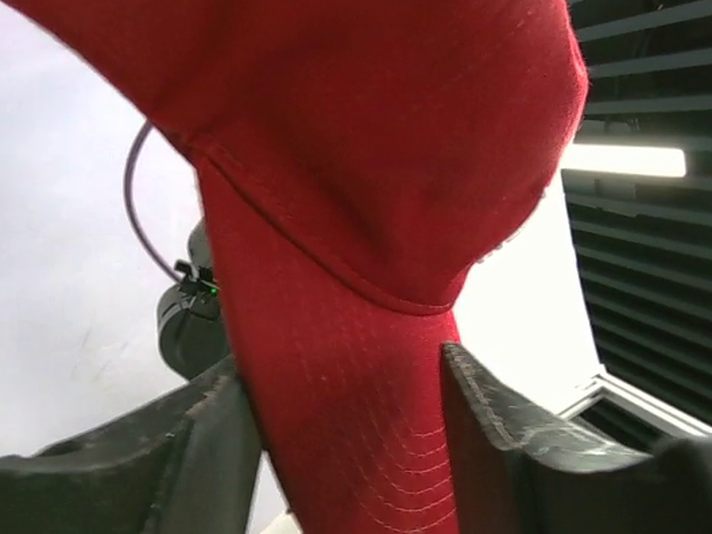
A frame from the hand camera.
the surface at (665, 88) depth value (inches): 77
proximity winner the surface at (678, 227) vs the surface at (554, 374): surface at (554, 374)
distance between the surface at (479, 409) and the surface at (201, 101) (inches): 3
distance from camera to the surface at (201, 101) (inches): 5
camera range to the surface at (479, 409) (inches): 4
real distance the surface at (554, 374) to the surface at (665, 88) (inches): 60
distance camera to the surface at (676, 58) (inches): 72
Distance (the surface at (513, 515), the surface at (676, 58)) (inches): 87
